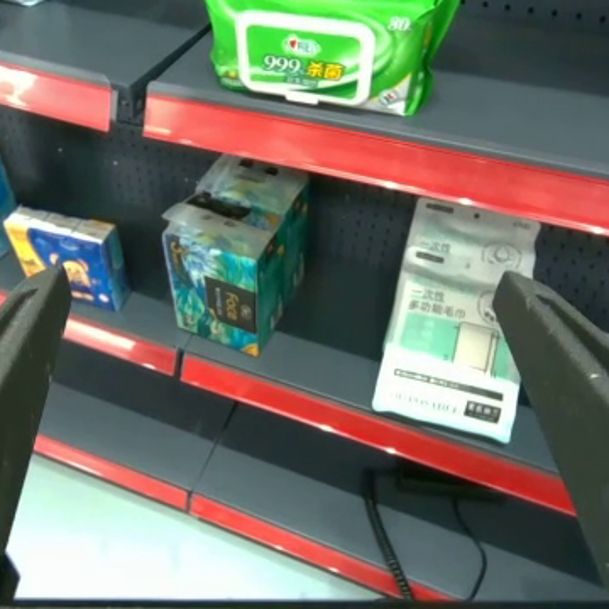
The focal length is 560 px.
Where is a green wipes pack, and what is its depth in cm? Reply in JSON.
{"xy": [334, 51], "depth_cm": 43.3}
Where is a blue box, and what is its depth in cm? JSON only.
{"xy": [54, 239], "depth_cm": 73.8}
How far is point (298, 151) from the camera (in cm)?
47.4
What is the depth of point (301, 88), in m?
0.47
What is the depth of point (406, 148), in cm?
44.4
